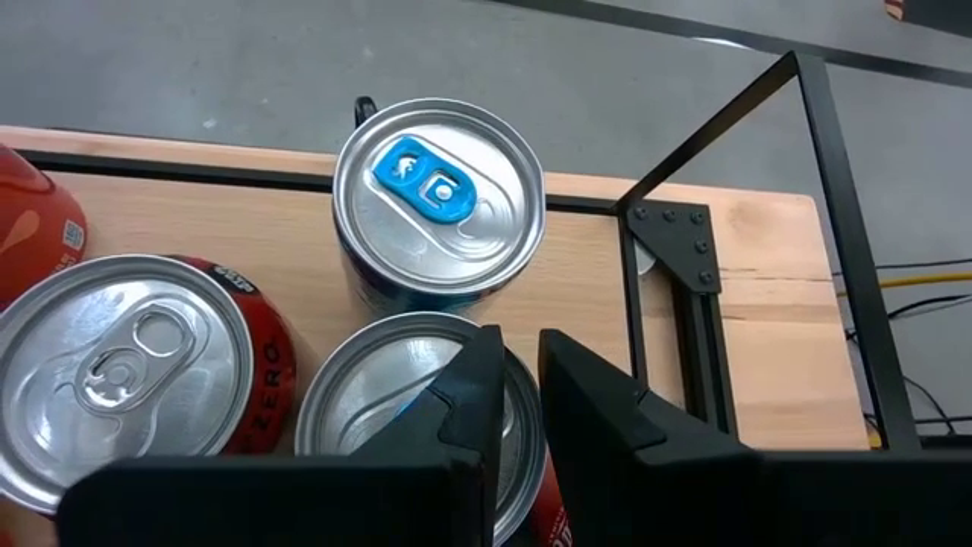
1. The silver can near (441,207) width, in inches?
I'd say 2.0 in.
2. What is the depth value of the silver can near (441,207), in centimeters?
I'd say 11.4 cm.
